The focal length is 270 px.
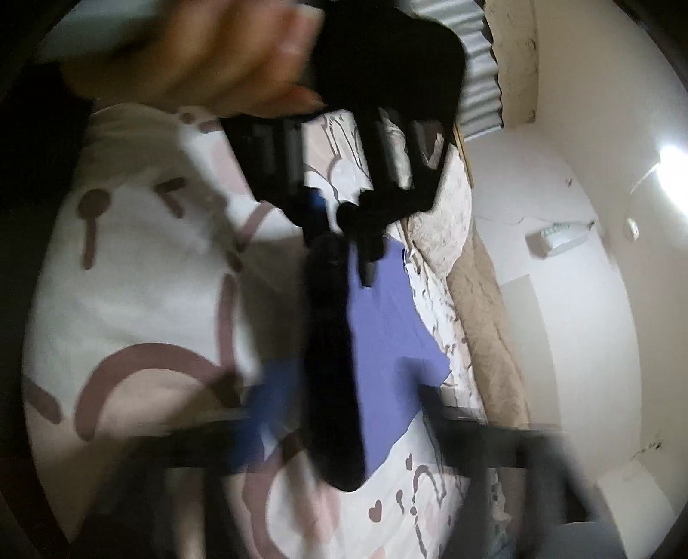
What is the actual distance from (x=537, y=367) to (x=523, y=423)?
1.155 feet

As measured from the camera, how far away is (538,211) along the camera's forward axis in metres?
1.057

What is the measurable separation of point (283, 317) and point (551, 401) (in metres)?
1.444

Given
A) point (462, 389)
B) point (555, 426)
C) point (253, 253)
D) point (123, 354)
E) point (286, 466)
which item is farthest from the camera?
point (555, 426)

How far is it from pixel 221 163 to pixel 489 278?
117.5 centimetres

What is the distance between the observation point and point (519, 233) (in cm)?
111.2

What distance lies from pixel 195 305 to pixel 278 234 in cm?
9.2

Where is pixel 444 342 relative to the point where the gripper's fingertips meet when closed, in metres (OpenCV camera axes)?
(0.247, 0.083, 0.502)

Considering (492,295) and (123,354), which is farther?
(492,295)

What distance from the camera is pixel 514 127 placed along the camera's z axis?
1.099 m

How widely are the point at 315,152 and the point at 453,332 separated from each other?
2.417ft

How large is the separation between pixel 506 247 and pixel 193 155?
1370 millimetres

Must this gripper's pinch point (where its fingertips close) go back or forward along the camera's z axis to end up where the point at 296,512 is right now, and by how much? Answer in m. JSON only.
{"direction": "back", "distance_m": 0.024}

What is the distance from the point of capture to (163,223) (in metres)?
0.100

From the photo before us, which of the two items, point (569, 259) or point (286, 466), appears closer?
point (286, 466)

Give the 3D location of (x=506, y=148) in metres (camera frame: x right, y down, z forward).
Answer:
(0.906, -0.833, 1.132)

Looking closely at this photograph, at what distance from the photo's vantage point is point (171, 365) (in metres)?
0.087

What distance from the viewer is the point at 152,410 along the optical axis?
0.236 ft

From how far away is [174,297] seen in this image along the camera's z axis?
9.8 cm

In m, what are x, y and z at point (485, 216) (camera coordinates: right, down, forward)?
(0.725, -0.407, 1.206)

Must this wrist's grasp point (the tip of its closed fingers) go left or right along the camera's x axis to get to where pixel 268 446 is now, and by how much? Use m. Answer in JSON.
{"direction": "left", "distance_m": 0.041}

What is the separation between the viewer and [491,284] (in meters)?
1.064

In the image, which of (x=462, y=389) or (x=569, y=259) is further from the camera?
(x=569, y=259)

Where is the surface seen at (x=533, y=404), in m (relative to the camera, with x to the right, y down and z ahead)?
(0.945, 0.554, 1.011)

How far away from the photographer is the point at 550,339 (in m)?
1.006

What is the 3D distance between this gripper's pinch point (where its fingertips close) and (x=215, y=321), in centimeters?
6.9

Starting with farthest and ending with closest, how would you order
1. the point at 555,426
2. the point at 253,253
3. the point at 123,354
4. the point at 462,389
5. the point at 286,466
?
the point at 555,426, the point at 462,389, the point at 253,253, the point at 286,466, the point at 123,354
